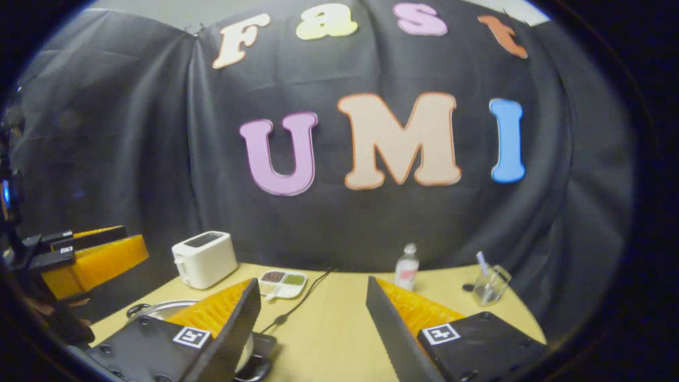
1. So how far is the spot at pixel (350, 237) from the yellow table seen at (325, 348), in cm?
42.0
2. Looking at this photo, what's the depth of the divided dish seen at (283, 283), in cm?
59.5
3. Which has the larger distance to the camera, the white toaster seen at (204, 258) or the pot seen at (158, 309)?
white toaster
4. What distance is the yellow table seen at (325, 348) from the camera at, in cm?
35.3
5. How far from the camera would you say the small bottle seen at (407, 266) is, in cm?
51.3
